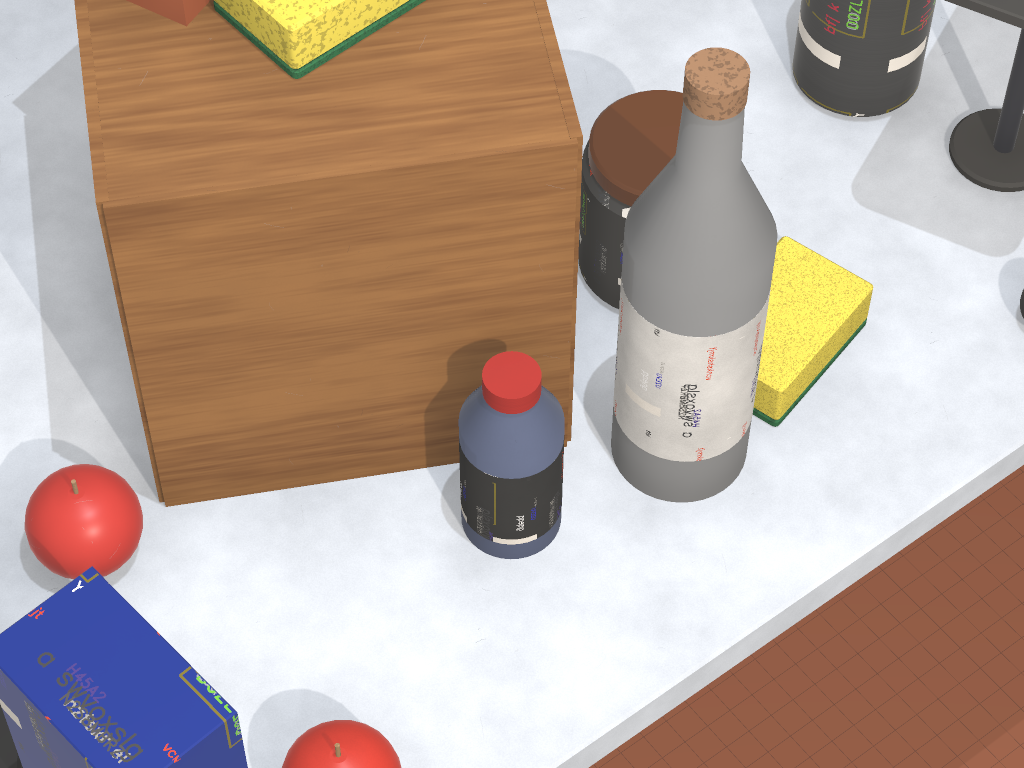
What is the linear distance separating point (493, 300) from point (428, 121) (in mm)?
117

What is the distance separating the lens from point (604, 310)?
1.39m

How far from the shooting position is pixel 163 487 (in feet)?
4.24

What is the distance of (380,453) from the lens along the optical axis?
1305 mm

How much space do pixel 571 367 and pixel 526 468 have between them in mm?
82

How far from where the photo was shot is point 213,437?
1.26 metres

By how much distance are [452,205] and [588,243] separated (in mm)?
227

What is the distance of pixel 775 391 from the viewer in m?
1.31

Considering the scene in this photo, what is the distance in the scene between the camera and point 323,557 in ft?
4.23

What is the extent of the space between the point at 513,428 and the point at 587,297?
20.7 centimetres

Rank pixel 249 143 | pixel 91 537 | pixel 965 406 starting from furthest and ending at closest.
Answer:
pixel 965 406 > pixel 91 537 > pixel 249 143

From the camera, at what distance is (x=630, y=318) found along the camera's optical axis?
121.0cm

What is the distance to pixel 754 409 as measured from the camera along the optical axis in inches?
52.80

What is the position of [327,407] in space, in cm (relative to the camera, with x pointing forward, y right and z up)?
(126.2, -9.8, -1.2)

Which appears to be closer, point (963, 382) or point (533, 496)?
point (533, 496)

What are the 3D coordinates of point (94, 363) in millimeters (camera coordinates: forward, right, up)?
(1366, -239, 12)

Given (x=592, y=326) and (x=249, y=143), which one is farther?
(x=592, y=326)

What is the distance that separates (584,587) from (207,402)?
0.736 feet

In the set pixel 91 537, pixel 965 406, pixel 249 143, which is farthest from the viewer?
pixel 965 406

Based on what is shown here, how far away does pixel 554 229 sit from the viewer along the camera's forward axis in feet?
3.86

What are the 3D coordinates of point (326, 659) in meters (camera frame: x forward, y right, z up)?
(1.252, -0.097, -0.145)

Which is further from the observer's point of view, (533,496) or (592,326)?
(592,326)

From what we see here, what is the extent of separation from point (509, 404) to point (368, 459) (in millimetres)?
140
